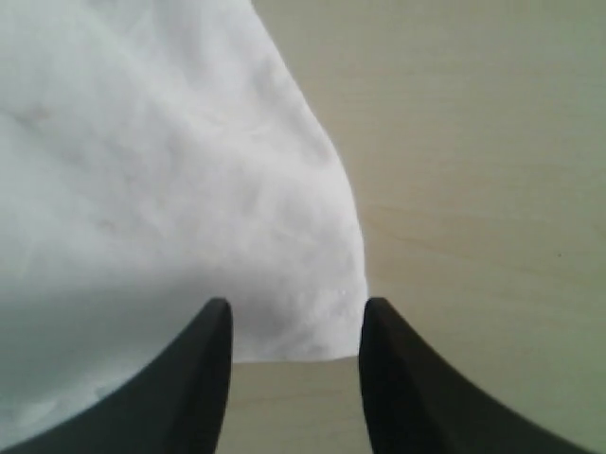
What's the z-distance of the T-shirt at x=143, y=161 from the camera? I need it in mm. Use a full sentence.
From the lens, the T-shirt at x=143, y=161 is about 154 mm away.
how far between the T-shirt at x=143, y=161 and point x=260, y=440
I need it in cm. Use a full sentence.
The actual distance between the T-shirt at x=143, y=161 and point x=260, y=440 is close to 9.9 cm.
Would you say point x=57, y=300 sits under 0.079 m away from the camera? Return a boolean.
False
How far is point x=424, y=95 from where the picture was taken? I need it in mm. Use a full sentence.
The estimated depth of point x=424, y=95 from the camera is 144 mm.
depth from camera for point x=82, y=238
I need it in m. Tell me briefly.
Along the camera's viewing axis, point x=82, y=238 is 0.156 m out.
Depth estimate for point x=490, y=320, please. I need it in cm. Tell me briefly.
Looking through the camera, point x=490, y=320 is about 14.7 cm away.
